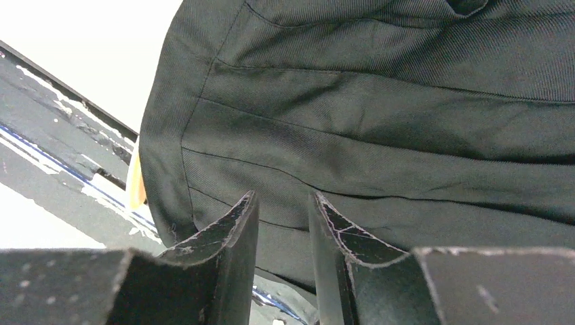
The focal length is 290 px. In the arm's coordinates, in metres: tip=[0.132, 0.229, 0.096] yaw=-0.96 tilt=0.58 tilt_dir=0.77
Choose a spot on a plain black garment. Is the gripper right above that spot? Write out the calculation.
Plain black garment: pixel (390, 104)
Where the gripper would land: (292, 159)
Gap right in the image ~ 0.060 m
Gap up in the image ~ 0.041 m
Image right, in the arm's axes = (cos(yaw), sin(yaw)) = (cos(-0.96), sin(-0.96)) = (0.574, -0.819)
Image up, in the arm's axes = (-sin(yaw), cos(yaw)) = (0.819, 0.574)
Move = gap right * image right + gap up * image up = 0.060 * (0.574, -0.819) + 0.041 * (0.819, 0.574) = (0.068, -0.026) m
Target = tip + move = (0.132, 0.229) + (0.068, -0.026) = (0.200, 0.203) m
Length of the move = sqrt(0.068**2 + (-0.026)**2) = 0.073 m
Lined up (within 0.02 m)? 0.073 >= 0.02, so no
